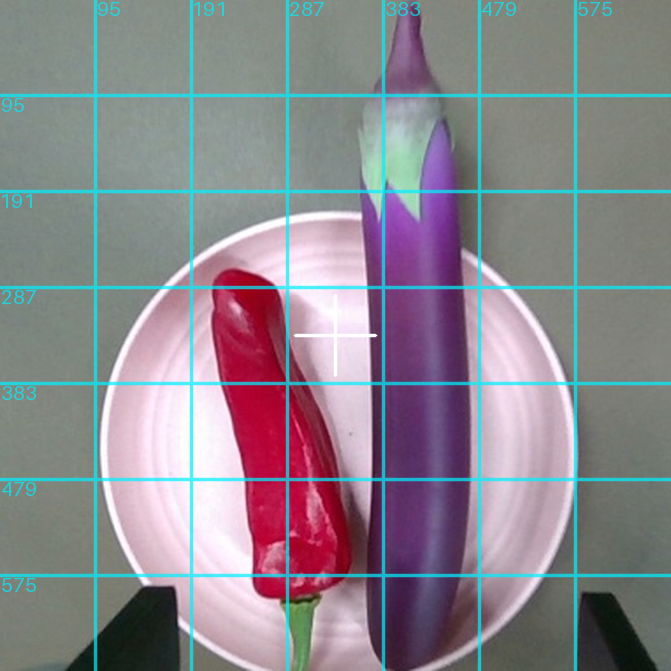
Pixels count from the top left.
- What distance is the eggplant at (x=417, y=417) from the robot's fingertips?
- 99 millimetres
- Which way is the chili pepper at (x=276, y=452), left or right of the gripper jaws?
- left
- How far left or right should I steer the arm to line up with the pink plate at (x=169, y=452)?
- 102 millimetres to the left
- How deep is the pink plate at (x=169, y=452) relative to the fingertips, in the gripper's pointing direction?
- 140 millimetres
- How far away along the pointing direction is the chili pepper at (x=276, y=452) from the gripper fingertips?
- 106 millimetres
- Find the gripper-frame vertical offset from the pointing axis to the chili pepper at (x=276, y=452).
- 22 millimetres up
